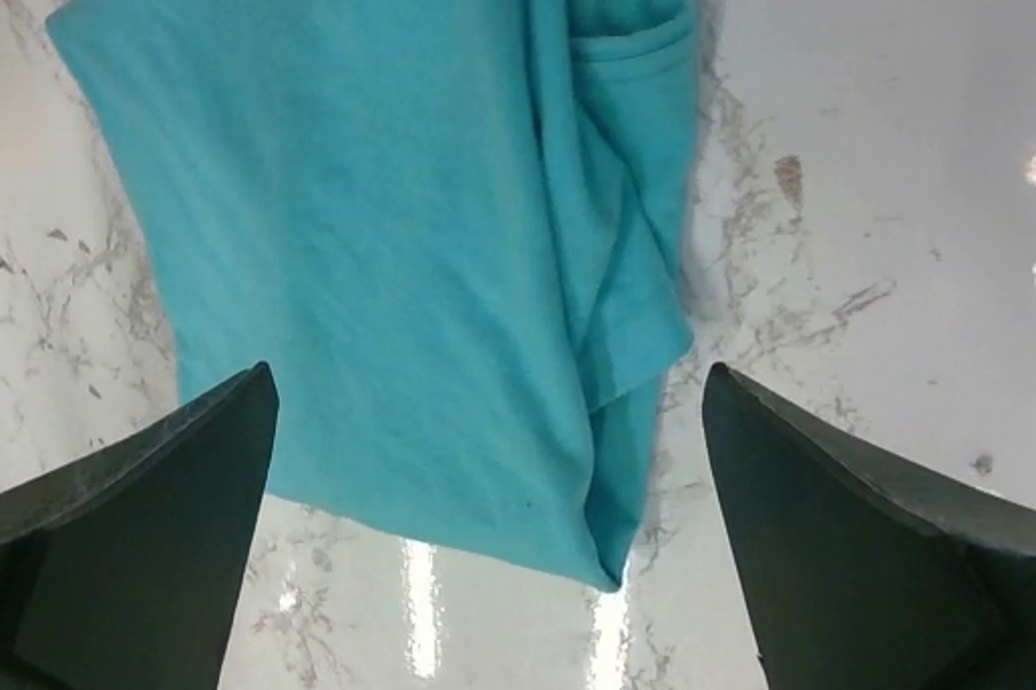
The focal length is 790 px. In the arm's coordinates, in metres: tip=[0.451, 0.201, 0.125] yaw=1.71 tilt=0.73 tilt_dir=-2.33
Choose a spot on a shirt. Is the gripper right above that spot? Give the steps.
Shirt: pixel (379, 198)
Going straight down, the gripper lands at: (651, 257)
Gap right in the image ≈ -0.086 m
Gap up in the image ≈ 0.012 m
Image right, in the arm's axes = (cos(yaw), sin(yaw)) = (cos(1.71), sin(1.71)) = (-0.139, 0.990)
Image up, in the arm's axes = (-sin(yaw), cos(yaw)) = (-0.990, -0.139)
Move = gap right * image right + gap up * image up = -0.086 * (-0.139, 0.990) + 0.012 * (-0.990, -0.139) = (0.000, -0.087) m
New position = tip + move = (0.451, 0.201) + (0.000, -0.087) = (0.451, 0.114) m
Distance to move = sqrt(0.000^2 + (-0.087)^2) = 0.087 m
Lined up (within 0.02 m)? 0.087 >= 0.02, so no
